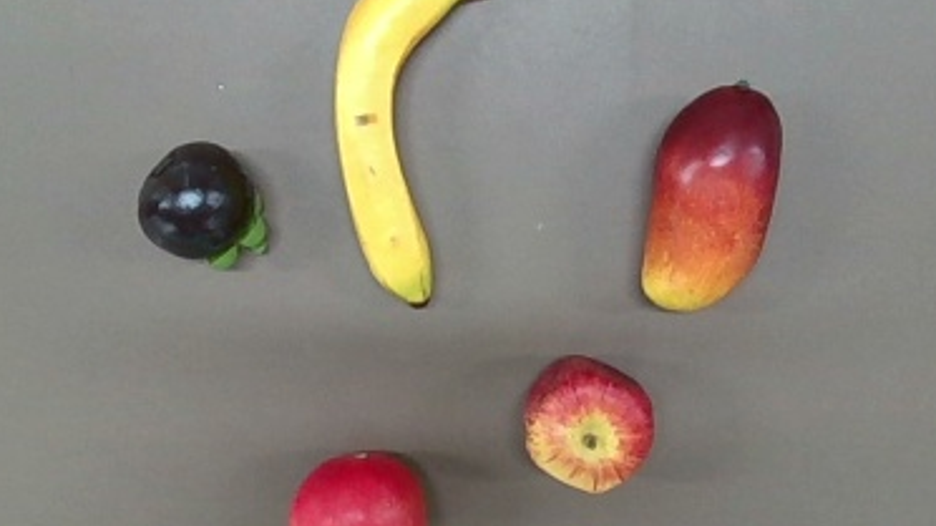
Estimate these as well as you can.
(1) If a scanner bar swept this photo starting at its right side, which would it pass over later, the dark purple fruit located at (x=195, y=202) or the apple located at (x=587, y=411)?
Solution: the dark purple fruit
(2) If you rotated the image a full 360 degrees, which side of the apple would the dark purple fruit located at (x=195, y=202) be on, right or left?
Solution: left
